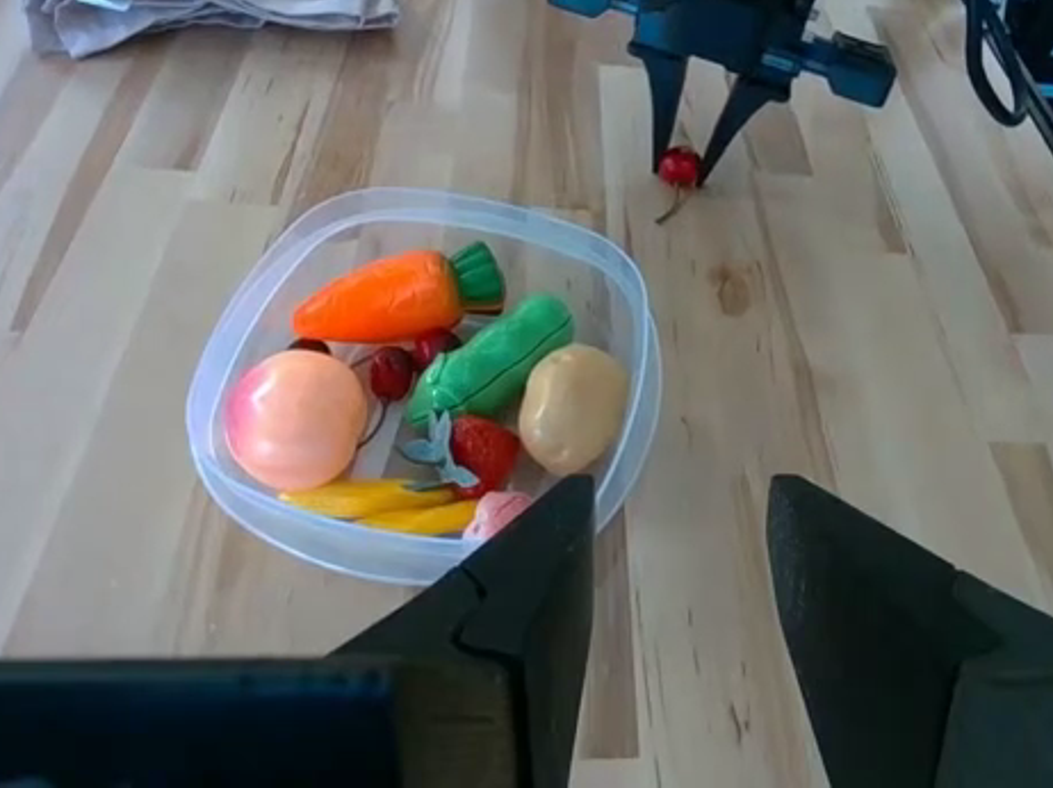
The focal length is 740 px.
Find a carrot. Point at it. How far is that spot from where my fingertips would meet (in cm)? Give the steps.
Where the fingertips would meet: pixel (696, 515), depth ≈ 11.0 cm
Carrot: pixel (406, 297), depth ≈ 31.8 cm
Ahead = object depth − fingertip depth = 31.8 − 11.0 = 20.8 cm
Right of the fingertips ≈ -10.6 cm
Down from the fingertips ≈ -5.7 cm
Straight-line distance = √(ahead² + right² + down²) = √(20.8² + (-10.6)² + (-5.7)²) = 24.0 cm
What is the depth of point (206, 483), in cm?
29.8
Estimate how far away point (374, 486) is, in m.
0.292
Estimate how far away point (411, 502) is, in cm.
29.3
